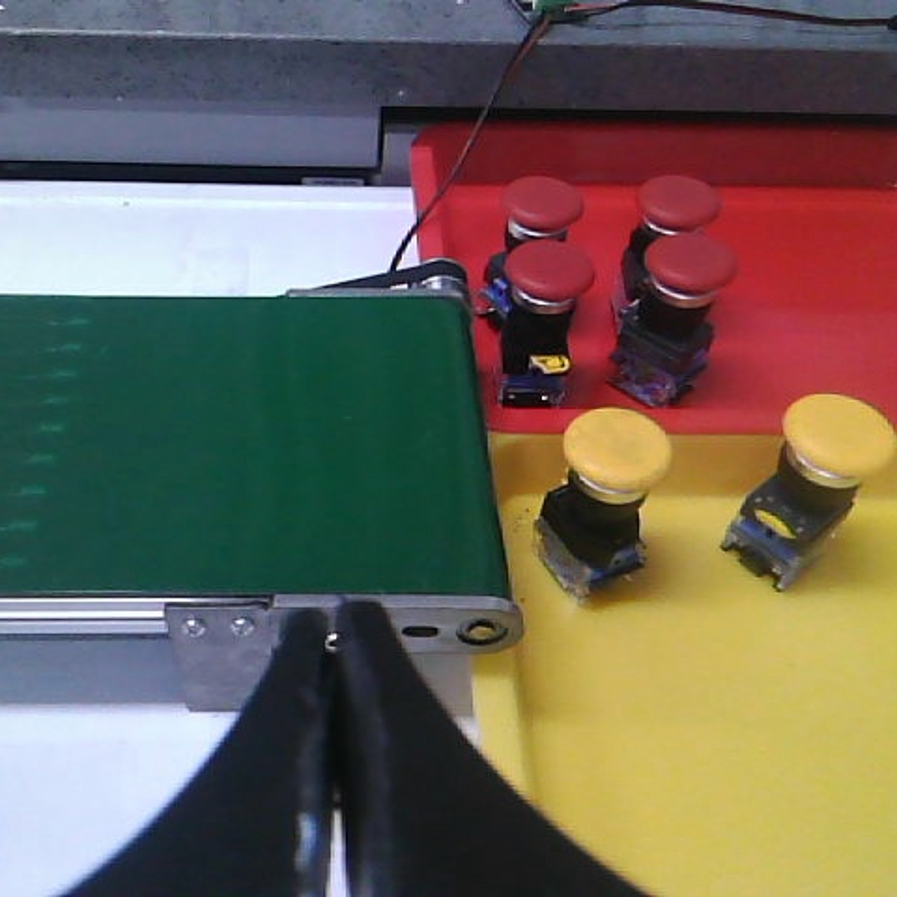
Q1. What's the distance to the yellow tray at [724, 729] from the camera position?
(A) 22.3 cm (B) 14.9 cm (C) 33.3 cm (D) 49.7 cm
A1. C

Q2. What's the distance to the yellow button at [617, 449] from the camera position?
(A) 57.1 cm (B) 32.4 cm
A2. B

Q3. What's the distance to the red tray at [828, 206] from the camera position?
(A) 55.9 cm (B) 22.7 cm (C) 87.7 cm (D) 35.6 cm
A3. A

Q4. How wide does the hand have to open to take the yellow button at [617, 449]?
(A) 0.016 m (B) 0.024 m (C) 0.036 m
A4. C

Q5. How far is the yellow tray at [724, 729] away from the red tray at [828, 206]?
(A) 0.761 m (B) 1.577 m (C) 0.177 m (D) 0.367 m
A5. D

